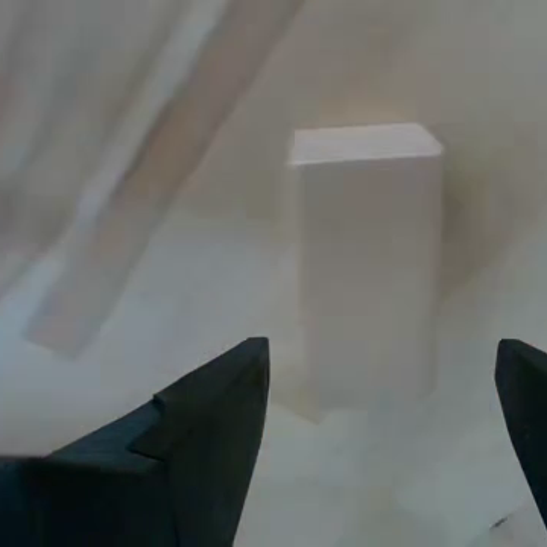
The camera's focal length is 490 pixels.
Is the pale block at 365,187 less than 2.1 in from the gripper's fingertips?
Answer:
yep
